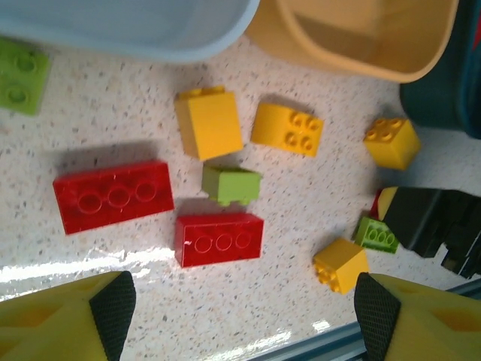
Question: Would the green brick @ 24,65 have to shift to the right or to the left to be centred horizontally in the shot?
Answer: Right.

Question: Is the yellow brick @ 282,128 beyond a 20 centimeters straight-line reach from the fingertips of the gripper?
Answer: No.

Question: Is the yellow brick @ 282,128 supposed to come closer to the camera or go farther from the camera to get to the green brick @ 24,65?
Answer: Closer.

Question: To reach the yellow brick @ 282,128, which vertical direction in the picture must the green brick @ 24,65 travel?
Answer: Down.

